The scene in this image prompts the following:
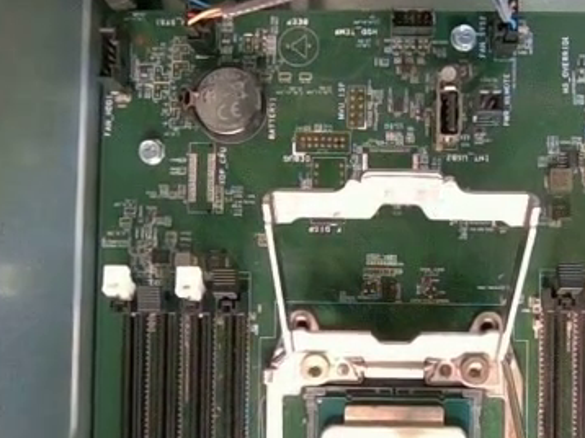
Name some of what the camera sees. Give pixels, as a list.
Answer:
- cpu cover (401, 208)

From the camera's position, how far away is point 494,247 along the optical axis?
0.19m

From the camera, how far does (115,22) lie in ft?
0.69

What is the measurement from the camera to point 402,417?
0.589ft

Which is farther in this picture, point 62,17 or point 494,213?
point 62,17

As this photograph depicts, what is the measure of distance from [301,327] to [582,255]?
8.7 centimetres

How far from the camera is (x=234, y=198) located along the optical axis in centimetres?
20.1

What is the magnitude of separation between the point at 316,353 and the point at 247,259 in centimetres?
3.6

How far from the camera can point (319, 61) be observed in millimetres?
203

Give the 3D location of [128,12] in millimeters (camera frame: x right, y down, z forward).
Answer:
(-50, -63, 213)

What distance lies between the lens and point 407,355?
0.18 metres

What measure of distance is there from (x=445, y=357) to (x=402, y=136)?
67 millimetres

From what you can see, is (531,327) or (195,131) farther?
(195,131)

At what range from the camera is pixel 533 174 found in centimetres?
19.0

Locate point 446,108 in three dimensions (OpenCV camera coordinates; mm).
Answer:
(44, -31, 184)

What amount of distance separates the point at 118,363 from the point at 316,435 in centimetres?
6.3

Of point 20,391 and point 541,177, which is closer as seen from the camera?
point 20,391

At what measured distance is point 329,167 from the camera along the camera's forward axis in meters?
0.20
